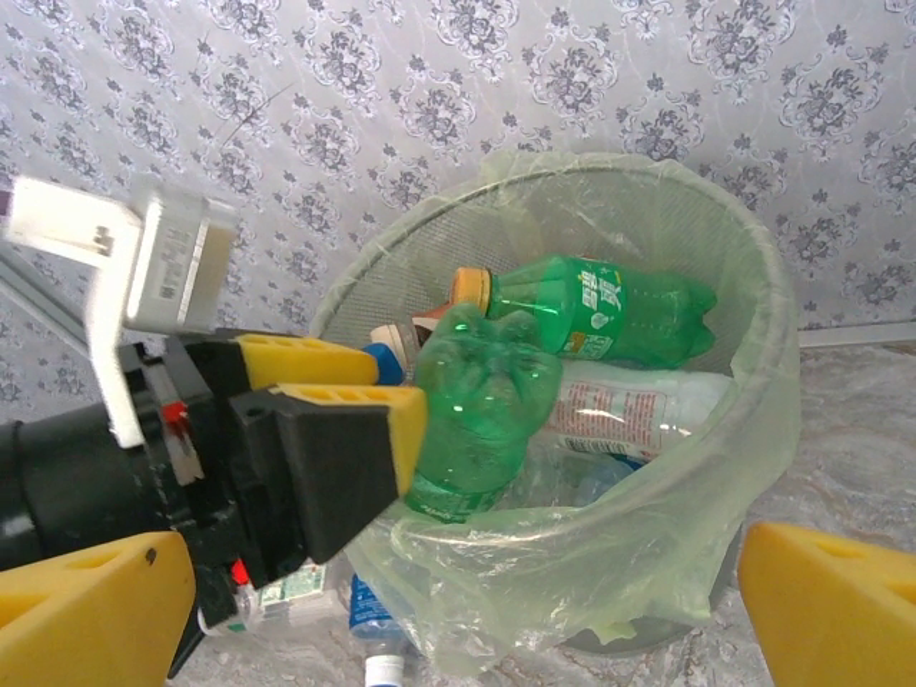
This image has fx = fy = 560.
If the green bottle near [598, 311] is dragged toward the blue cap near [390, 368], which side of the green bottle near [598, 311] trails, right or left? Answer: right
Along the image's horizontal, which way should someone push the blue cap near [390, 368] to move it toward the green bottle near [598, 311], left or right? Answer: right
